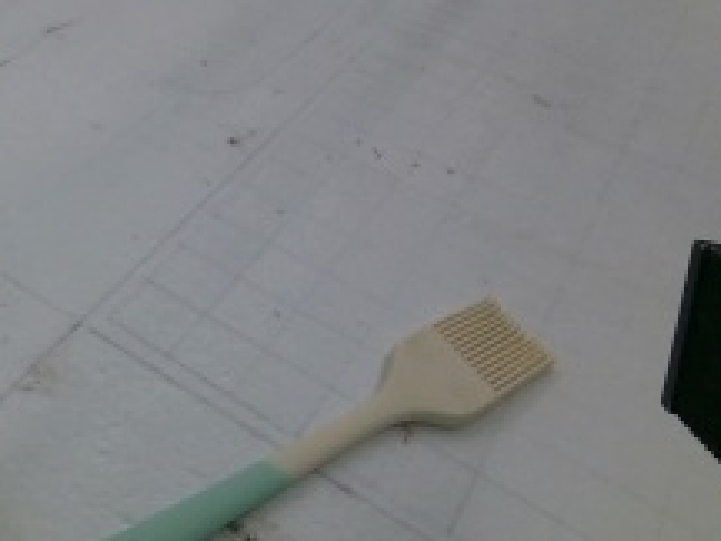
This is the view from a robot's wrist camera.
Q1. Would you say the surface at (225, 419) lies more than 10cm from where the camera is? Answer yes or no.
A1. yes

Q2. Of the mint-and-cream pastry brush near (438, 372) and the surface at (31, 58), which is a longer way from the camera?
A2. the surface at (31, 58)

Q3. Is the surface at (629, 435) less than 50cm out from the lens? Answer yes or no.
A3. yes

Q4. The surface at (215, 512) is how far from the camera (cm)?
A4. 19.1cm

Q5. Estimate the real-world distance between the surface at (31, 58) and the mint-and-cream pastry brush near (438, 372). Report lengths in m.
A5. 0.229m

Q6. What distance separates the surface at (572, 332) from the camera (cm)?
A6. 25.7cm

